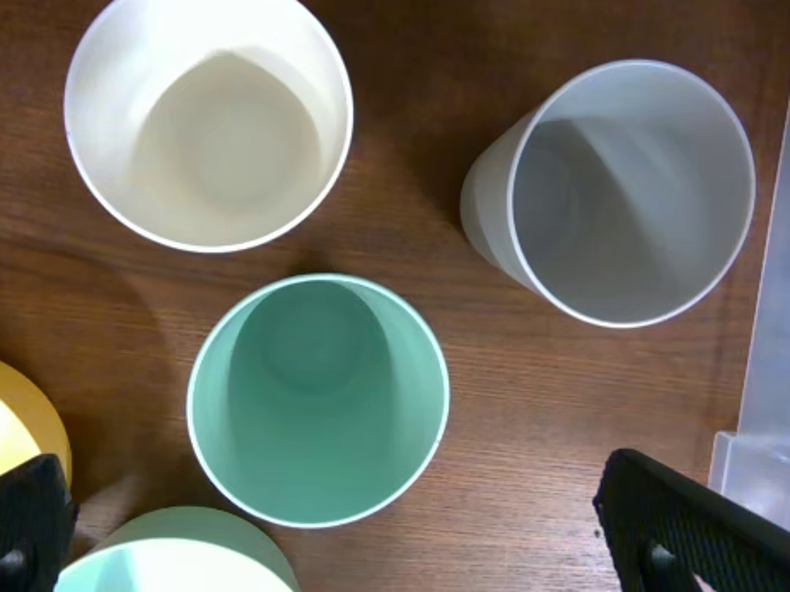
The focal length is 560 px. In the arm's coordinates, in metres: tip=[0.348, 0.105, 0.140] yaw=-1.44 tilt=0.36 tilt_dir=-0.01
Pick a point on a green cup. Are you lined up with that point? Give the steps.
Green cup: at (318, 386)
Spot straight below the gripper: (320, 331)
Offset right in the picture: about -0.001 m
Offset up in the picture: about -0.025 m
Picture right, in the arm's axes = (cos(yaw), sin(yaw)) = (cos(-1.44), sin(-1.44)) = (0.130, -0.991)
Picture up, in the arm's axes = (-sin(yaw), cos(yaw)) = (0.991, 0.130)
Move = offset right * picture right + offset up * picture up = -0.001 * (0.130, -0.991) + (-0.025) * (0.991, 0.130) = (-0.025, -0.002) m
Goal = tip + move = (0.348, 0.105) + (-0.025, -0.002) = (0.323, 0.103) m
Length of the move = sqrt((-0.025)^2 + (-0.002)^2) = 0.025 m
Lined up (within 0.02 m)? 0.025 >= 0.02, so no
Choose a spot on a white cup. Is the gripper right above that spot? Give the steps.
White cup: at (609, 190)
Spot straight below the gripper: (320, 331)
Offset right in the picture: about 0.117 m
Offset up in the picture: about 0.060 m
Picture right, in the arm's axes = (cos(yaw), sin(yaw)) = (cos(-1.44), sin(-1.44)) = (0.130, -0.991)
Picture up, in the arm's axes = (-sin(yaw), cos(yaw)) = (0.991, 0.130)
Move = offset right * picture right + offset up * picture up = 0.117 * (0.130, -0.991) + 0.060 * (0.991, 0.130) = (0.075, -0.108) m
Goal = tip + move = (0.348, 0.105) + (0.075, -0.108) = (0.423, -0.003) m
Length of the move = sqrt(0.075^2 + (-0.108)^2) = 0.131 m
Lined up (within 0.02 m)? 0.131 >= 0.02, so no
